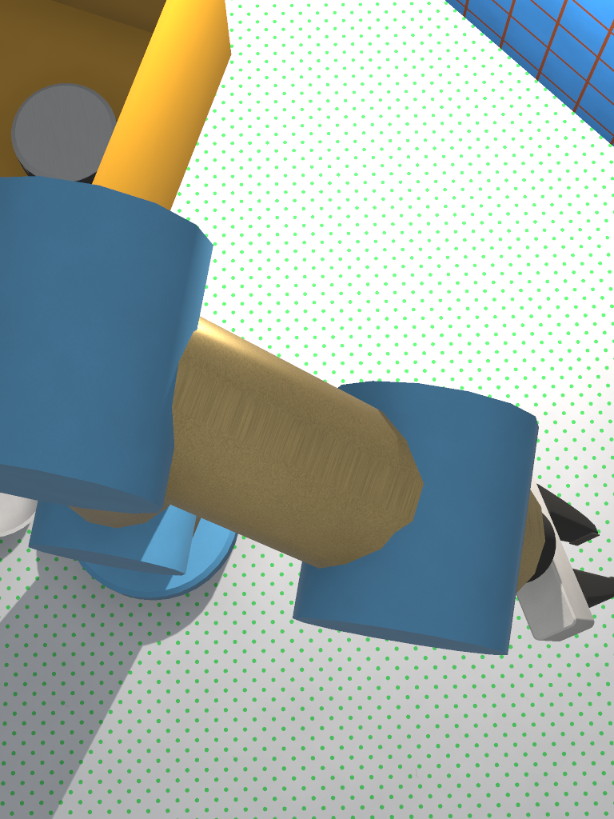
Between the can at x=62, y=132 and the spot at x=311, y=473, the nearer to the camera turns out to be the spot at x=311, y=473.
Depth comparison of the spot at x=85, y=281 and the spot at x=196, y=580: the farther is the spot at x=196, y=580.
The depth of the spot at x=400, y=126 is 112.3 cm.
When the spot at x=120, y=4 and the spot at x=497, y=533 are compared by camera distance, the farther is the spot at x=120, y=4.
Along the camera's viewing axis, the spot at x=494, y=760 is 101.7 cm out.
